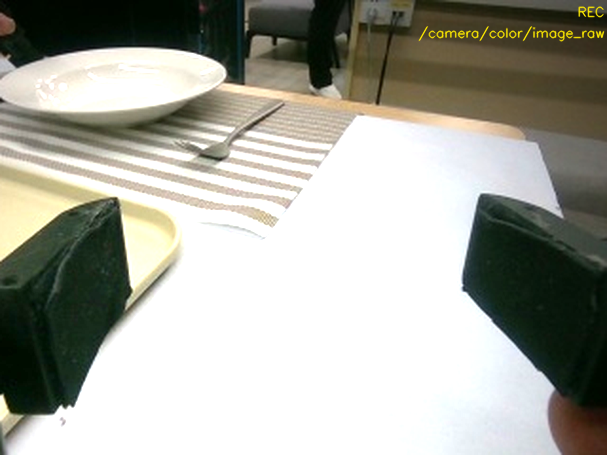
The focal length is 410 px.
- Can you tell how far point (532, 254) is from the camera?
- approx. 0.082 metres
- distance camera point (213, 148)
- approx. 0.345 metres
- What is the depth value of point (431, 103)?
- approx. 1.518 metres
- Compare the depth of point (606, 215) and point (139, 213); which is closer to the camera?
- point (139, 213)
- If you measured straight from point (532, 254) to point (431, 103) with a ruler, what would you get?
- approx. 1.561 metres
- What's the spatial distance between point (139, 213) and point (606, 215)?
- approx. 2.015 metres
